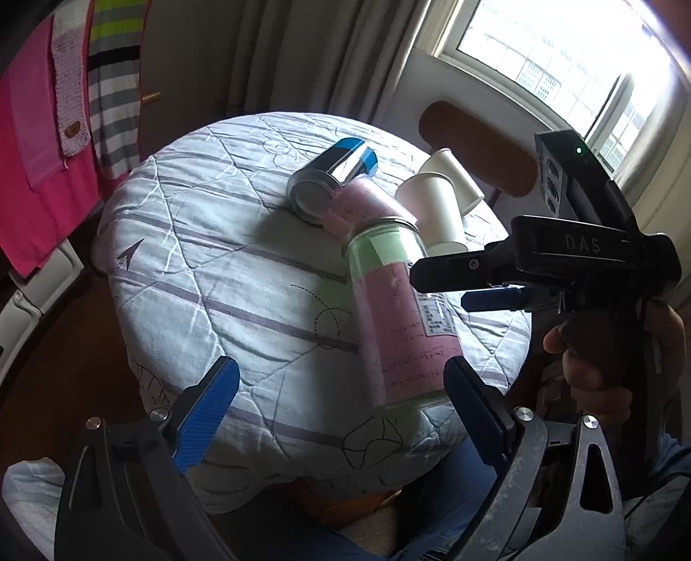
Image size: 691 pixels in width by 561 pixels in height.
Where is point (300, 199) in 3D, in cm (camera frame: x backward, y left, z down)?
(-24.4, 3.8, -8.1)

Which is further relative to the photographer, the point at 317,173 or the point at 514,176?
the point at 514,176

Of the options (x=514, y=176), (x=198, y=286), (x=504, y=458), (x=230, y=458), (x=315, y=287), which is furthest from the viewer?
(x=514, y=176)

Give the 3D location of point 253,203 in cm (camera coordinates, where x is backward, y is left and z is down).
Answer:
(-25.8, 9.0, -8.5)

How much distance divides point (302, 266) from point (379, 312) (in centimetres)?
8.9

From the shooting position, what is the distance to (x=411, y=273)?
139mm

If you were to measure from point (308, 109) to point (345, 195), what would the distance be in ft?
3.030

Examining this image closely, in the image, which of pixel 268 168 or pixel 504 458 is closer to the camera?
pixel 504 458

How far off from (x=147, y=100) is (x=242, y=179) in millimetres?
838

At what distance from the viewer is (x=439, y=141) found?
76.0 centimetres

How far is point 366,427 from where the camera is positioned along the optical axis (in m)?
0.163

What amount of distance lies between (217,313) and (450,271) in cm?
15.7

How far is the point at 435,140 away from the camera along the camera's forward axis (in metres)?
0.768

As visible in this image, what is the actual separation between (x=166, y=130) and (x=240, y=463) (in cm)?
138.4

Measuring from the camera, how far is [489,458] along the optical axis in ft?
0.207

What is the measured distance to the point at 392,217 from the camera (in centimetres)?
20.2

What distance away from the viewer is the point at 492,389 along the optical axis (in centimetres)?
8.1

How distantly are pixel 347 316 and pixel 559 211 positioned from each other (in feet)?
0.615

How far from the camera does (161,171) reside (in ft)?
0.827

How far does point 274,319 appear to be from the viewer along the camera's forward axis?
0.626ft

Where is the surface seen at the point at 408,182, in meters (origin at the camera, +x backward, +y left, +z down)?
(-0.266, -0.074, -0.110)

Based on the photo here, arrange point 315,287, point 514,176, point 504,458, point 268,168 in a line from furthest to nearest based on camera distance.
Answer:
point 514,176 > point 268,168 > point 315,287 > point 504,458

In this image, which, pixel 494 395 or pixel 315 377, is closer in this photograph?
pixel 494 395
